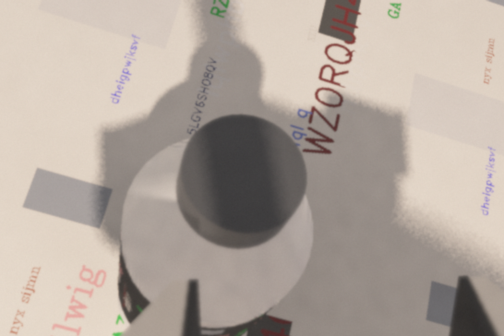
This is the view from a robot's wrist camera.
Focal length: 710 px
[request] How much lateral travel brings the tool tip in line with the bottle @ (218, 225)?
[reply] Left by 2.2 centimetres
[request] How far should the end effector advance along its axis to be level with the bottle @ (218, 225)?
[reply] 2.9 centimetres
